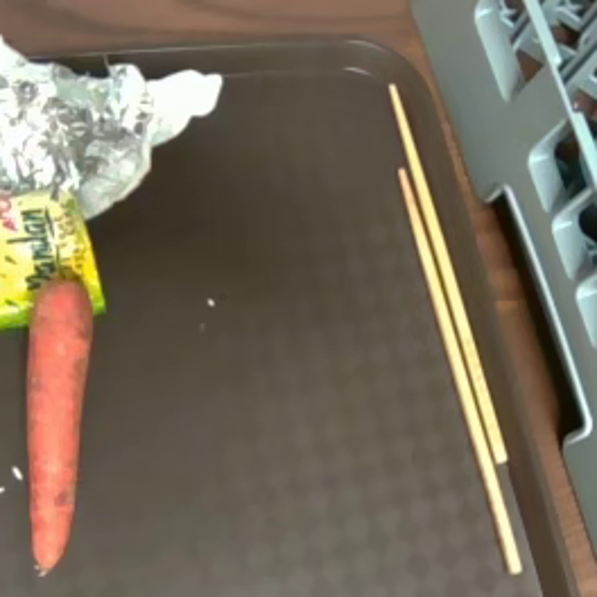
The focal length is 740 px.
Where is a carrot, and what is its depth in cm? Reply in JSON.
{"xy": [62, 324], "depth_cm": 34.7}
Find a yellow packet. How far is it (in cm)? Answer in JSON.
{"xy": [32, 222], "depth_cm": 36.6}
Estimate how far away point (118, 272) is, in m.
0.388
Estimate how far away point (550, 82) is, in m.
0.376
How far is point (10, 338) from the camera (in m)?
0.365
